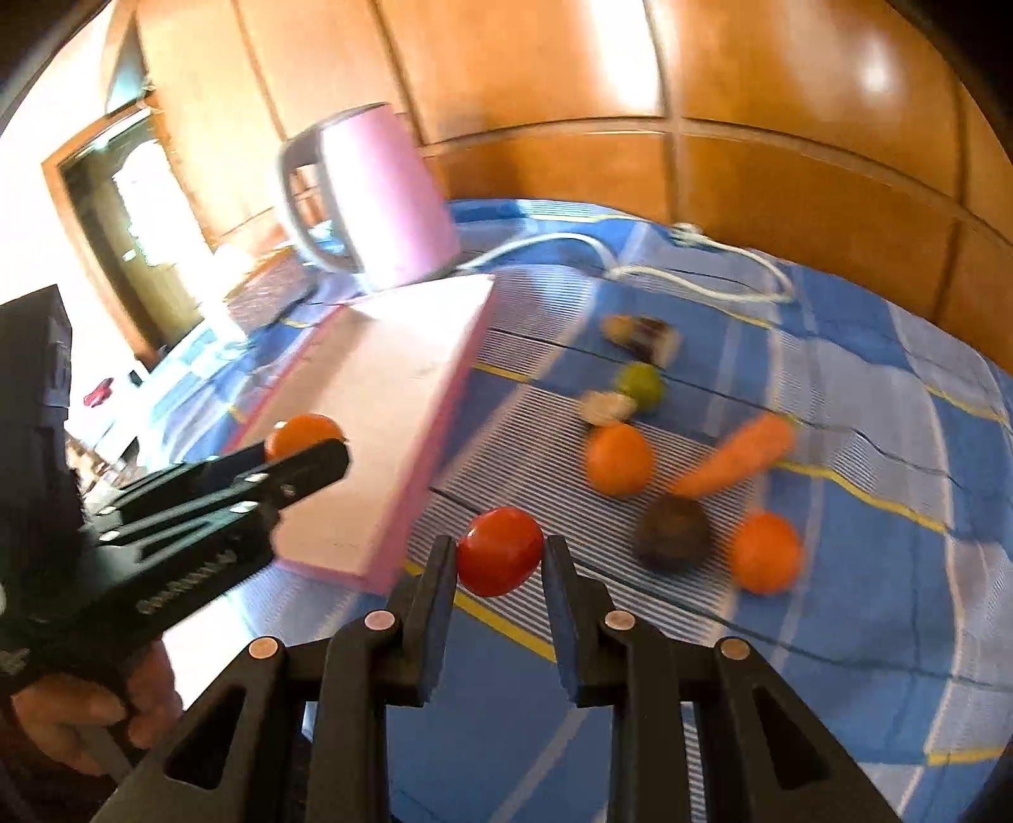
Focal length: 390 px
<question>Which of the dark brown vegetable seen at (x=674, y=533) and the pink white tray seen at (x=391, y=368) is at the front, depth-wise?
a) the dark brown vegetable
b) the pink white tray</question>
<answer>a) the dark brown vegetable</answer>
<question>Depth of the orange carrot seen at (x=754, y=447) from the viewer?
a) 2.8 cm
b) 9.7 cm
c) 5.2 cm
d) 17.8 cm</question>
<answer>d) 17.8 cm</answer>
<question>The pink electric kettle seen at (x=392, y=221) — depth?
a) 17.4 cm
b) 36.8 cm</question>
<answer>b) 36.8 cm</answer>
